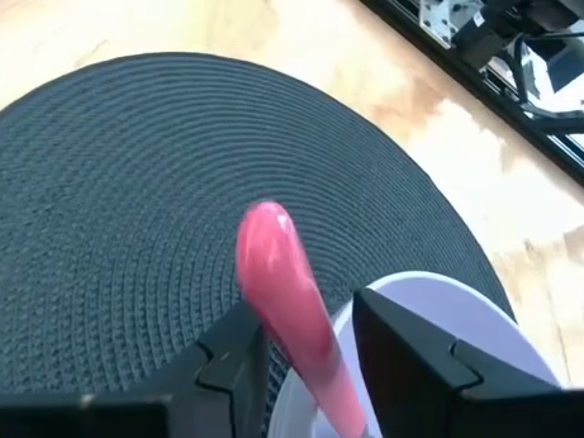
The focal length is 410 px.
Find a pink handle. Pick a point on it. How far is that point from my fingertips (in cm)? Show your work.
Where the fingertips would meet: pixel (308, 302), depth ≈ 11.0 cm
Pink handle: pixel (274, 272), depth ≈ 7.3 cm
Forward = object depth − fingertip depth = 7.3 − 11.0 = -3.7 cm
Right of the fingertips ≈ -0.9 cm
Down from the fingertips ≈ -1.2 cm
Straight-line distance = √(forward² + right² + down²) = √((-3.7)² + (-0.9)² + (-1.2)²) = 4.0 cm
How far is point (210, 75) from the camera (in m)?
0.25
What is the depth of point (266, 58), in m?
0.30
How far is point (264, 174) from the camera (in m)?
0.24
